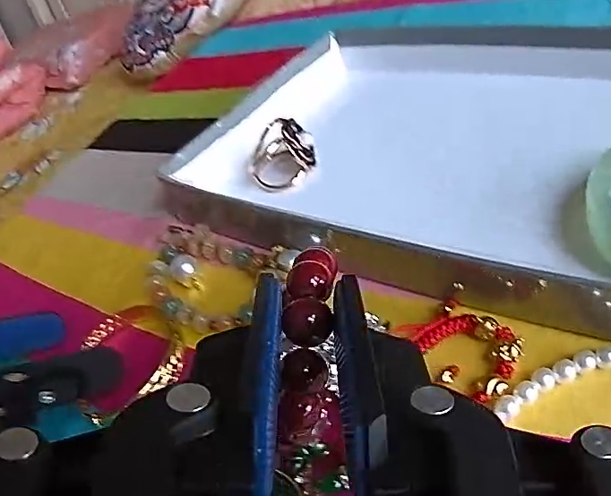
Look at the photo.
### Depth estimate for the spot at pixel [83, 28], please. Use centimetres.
Approximately 134.7 centimetres.

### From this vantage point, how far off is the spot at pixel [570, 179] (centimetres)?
Roughly 21.9 centimetres.

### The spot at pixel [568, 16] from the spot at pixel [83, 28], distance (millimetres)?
About 1363 millimetres.

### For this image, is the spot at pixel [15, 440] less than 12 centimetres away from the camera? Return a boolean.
true

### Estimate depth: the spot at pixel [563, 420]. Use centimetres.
Roughly 15.0 centimetres from the viewpoint.

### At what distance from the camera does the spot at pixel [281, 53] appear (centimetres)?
That's 45.3 centimetres.

